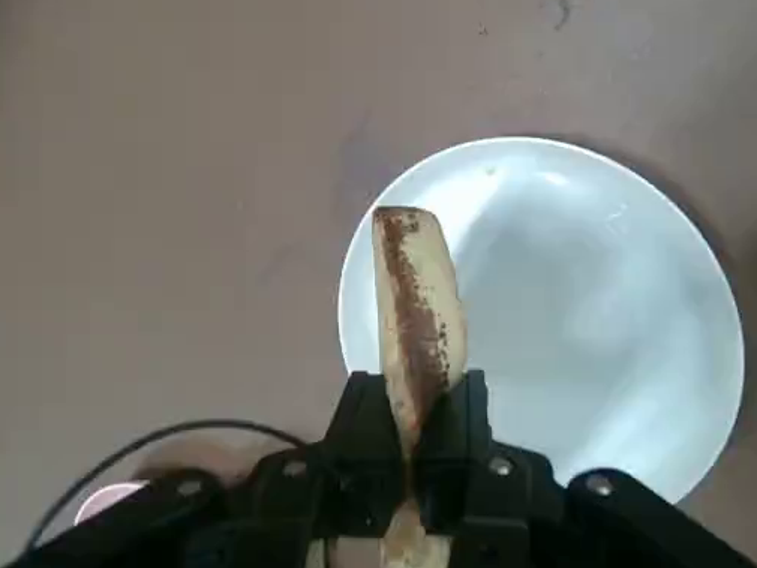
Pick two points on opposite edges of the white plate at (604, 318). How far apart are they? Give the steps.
True size ≈ 17.5 cm
Edges: (495, 137), (683, 496)
Size in pixels = √((683 − 495)² + (496 − 137)²) = 405 px
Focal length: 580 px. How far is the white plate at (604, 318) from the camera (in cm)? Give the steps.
Distance = focal length × true size ÷ size in pixels = 580 × 17.5 ÷ 405 = 25.1 cm
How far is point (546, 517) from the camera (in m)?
0.10
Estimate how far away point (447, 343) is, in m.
0.14
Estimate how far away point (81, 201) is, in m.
0.39
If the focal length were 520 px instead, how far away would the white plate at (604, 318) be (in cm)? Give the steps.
Distance = focal length × true size ÷ size in pixels = 520 × 17.5 ÷ 405 = 22.5 cm
